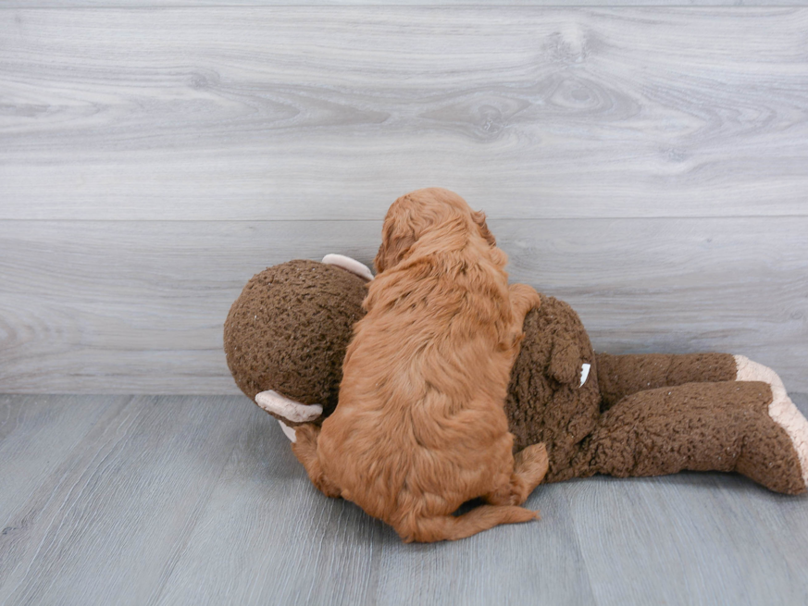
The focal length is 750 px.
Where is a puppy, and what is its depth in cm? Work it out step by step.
Location: (431, 380)
Endpoints: (417, 538), (445, 191)
Span in the image = sqrt((445 - 417)^2 + (538 - 191)^2) = 348 px
Physical span: about 28.7 cm
Distance = focal length * physical span / span in the image = 750 * 28.7 / 348 = 61.9 cm
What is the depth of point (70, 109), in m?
0.787
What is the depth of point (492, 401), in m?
0.632
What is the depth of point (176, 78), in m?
0.769
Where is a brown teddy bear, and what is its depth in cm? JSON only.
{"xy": [539, 389], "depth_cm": 70.2}
